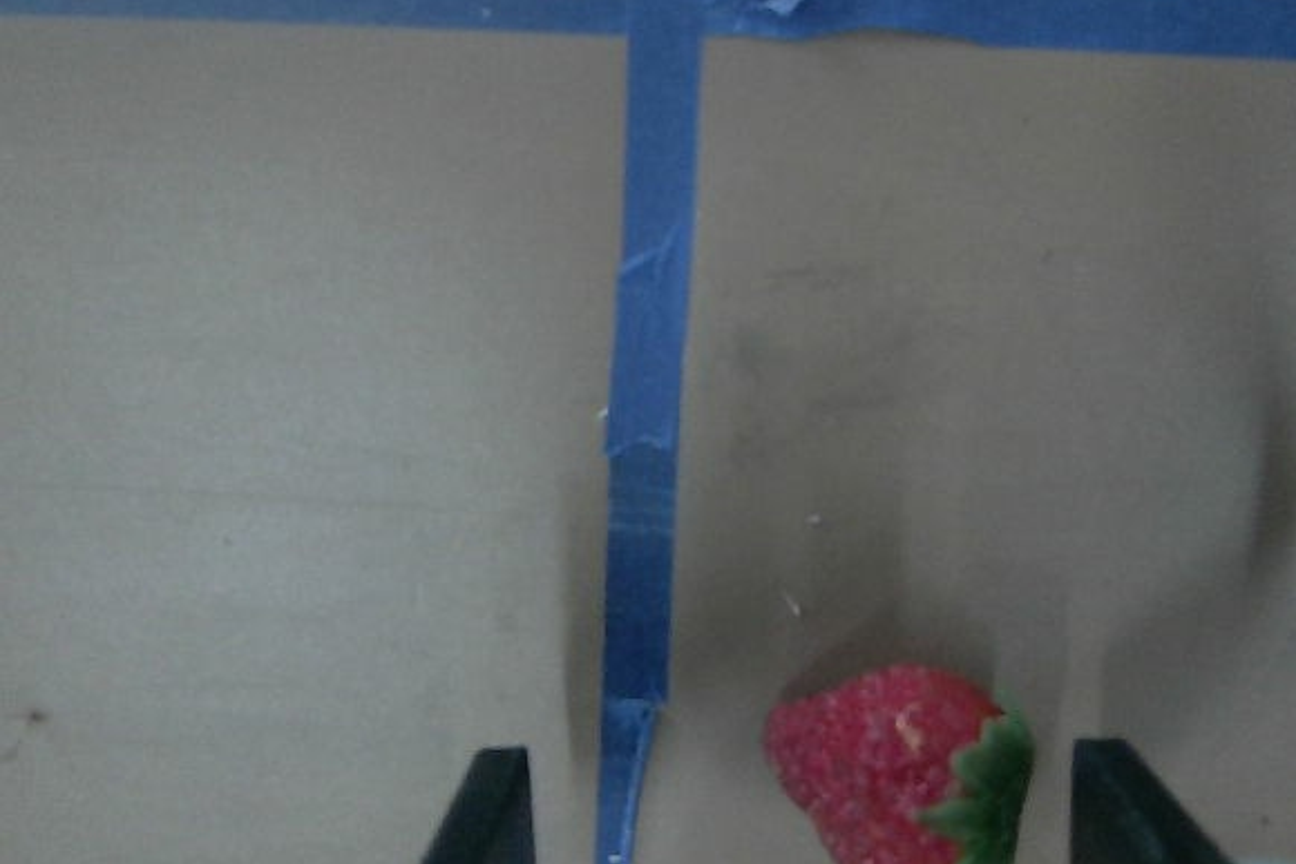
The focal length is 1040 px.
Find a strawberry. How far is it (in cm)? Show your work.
Position in the image: (906, 766)
Edges: (823, 842), (1014, 713)
Size in pixels = √((1014 - 823)² + (842 - 713)²) = 230 px
Actual size ≈ 3.2 cm
Distance = focal length · actual size / size in pixels = 1040 · 3.2 / 230 = 14.5 cm
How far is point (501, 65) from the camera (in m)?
0.142
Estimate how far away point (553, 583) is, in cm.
15.6
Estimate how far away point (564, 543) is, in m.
0.155
